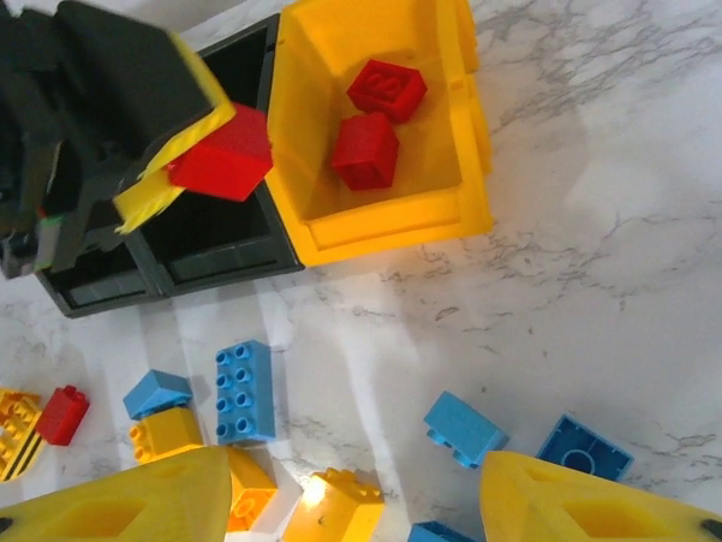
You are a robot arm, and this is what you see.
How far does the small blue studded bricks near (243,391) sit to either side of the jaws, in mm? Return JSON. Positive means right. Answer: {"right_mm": -73}
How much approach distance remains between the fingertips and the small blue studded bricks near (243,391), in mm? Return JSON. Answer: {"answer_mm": 179}
